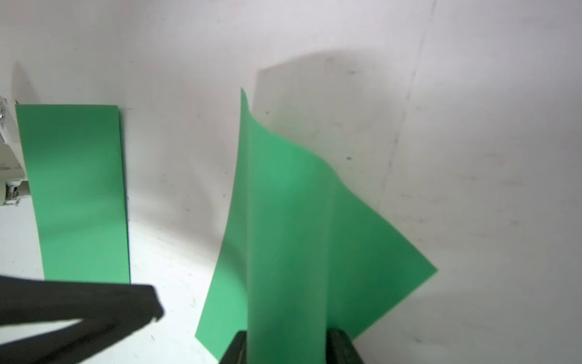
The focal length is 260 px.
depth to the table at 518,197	68 mm
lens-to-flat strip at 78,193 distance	144 mm
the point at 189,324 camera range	132 mm
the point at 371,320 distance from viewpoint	87 mm
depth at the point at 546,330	67 mm
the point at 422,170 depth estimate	78 mm
